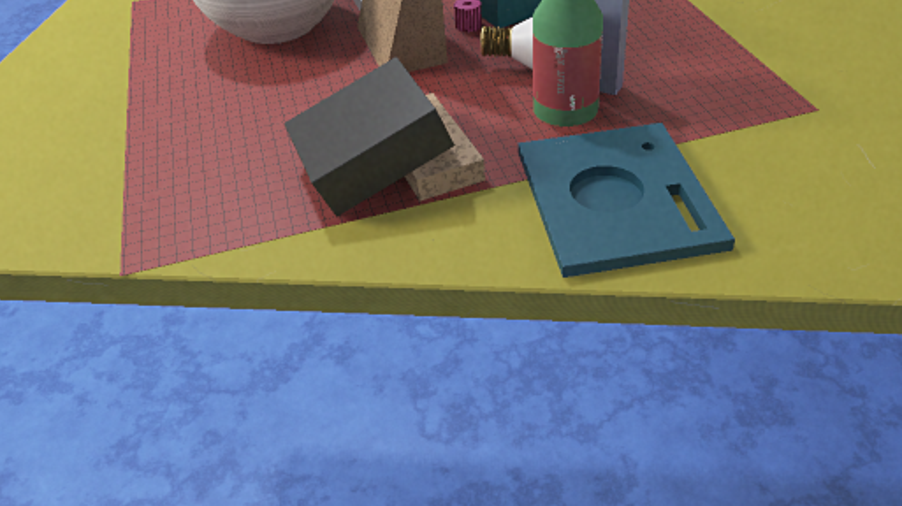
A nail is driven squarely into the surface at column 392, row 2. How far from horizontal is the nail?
Around 18 degrees.
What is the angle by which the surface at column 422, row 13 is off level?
Around 90 degrees.
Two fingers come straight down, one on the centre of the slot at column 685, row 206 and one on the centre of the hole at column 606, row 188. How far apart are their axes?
Around 5.4 cm.
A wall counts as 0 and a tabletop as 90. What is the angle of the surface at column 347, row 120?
Around 72 degrees.
